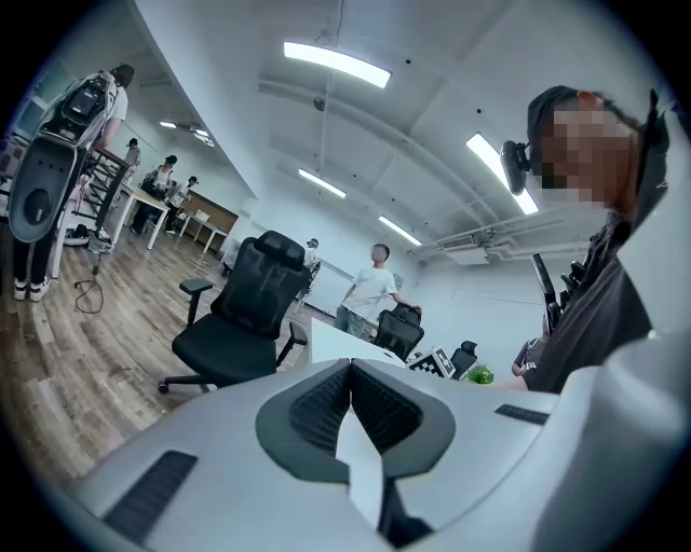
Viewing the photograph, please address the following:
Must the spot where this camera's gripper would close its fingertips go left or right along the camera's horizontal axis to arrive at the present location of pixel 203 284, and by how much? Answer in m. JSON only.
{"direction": "left", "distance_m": 0.728}

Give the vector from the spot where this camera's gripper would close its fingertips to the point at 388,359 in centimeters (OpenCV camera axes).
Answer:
(21.2, 40.3, 73.4)

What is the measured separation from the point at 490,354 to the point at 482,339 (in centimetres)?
33.6

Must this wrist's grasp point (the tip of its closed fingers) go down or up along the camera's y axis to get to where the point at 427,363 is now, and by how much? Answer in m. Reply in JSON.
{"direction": "down", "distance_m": 0.112}

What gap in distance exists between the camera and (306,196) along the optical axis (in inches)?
184.81

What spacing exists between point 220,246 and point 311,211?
118.28 inches

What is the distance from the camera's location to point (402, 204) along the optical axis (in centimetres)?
371.7

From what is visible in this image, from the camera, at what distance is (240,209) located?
4.247 m

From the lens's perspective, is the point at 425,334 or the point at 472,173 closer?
the point at 472,173

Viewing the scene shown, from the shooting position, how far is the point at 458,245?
9.847 feet

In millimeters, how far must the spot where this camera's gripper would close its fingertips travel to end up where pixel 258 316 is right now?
1088

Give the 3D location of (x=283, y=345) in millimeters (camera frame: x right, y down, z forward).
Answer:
(-822, 858, 1902)

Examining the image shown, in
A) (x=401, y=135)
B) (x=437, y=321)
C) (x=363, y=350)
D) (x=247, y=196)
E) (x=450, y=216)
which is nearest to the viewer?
(x=363, y=350)

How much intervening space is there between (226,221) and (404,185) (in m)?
5.048

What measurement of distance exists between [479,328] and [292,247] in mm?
3373

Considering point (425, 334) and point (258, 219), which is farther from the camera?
point (258, 219)

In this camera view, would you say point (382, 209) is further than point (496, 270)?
Yes

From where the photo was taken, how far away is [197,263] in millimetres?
2650

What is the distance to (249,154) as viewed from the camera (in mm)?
2968

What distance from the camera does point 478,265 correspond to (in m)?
3.158

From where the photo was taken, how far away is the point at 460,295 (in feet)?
10.792

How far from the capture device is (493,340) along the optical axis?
7.030ft

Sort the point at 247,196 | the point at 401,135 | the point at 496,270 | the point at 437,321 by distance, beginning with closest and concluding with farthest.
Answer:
the point at 401,135 < the point at 496,270 < the point at 437,321 < the point at 247,196

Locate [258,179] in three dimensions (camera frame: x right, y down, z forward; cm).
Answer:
(-254.7, -279.6, 388.9)

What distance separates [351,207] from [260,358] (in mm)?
4761

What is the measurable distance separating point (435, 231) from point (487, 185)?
1.941 metres

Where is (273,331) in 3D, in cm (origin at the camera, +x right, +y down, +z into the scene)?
(-51.2, 36.9, 103.5)
